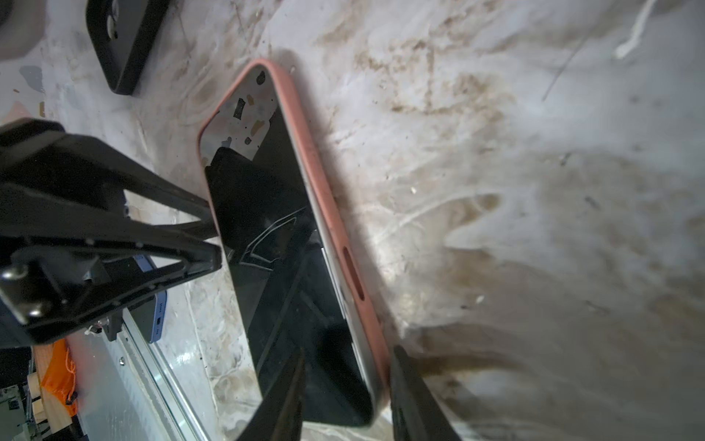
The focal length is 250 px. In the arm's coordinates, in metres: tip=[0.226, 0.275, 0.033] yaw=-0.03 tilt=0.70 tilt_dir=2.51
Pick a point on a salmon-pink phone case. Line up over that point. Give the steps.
Salmon-pink phone case: pixel (358, 311)
Going straight down, the gripper lands at: (345, 359)
Gap right in the picture ≈ 0.004 m
Gap up in the picture ≈ 0.018 m
Picture right, in the arm's axes = (cos(yaw), sin(yaw)) = (cos(-0.03), sin(-0.03)) = (1.000, -0.030)
Picture up, in the arm's axes = (-sin(yaw), cos(yaw)) = (0.030, 1.000)
Move = gap right × picture right + gap up × picture up = 0.004 × (1.000, -0.030) + 0.018 × (0.030, 1.000) = (0.005, 0.018) m
New position = tip + move = (0.226, 0.275) + (0.005, 0.018) = (0.231, 0.293) m
Length of the move = √(0.005² + 0.018²) = 0.019 m
Lined up to begin with (within 0.02 m)? 0.019 < 0.02, so yes
